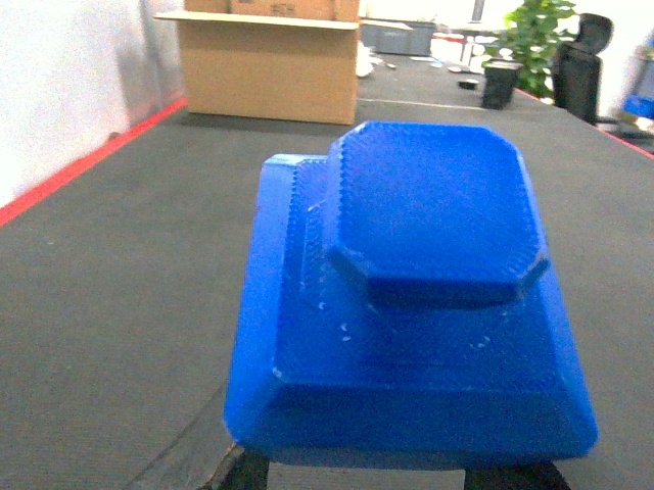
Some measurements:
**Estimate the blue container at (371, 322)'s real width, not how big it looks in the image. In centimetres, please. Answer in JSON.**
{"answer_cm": 5.1}

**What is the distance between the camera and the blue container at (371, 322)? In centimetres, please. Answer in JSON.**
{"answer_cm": 6.1}

